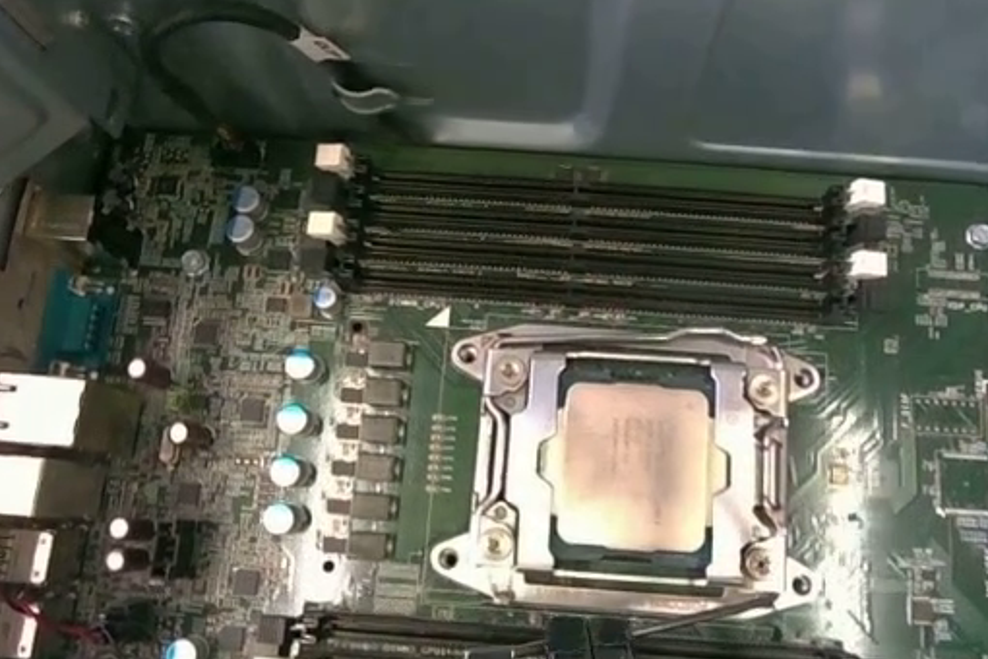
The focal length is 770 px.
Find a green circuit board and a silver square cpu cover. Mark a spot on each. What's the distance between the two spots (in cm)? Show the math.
Green circuit board: at (930, 446), depth ≈ 21.1 cm
Silver square cpu cover: at (514, 466), depth ≈ 20.4 cm
Offset in the image plane ≈ 11.5 cm
Depth offset = 21.1 - 20.4 = 0.7 cm
Straight-line distance = √(offset in the image plane² + depth offset²) = √(11.5² + 0.7²) = 11.5 cm
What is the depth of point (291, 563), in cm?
20.5
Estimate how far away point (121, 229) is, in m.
0.21
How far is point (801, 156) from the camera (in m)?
0.22
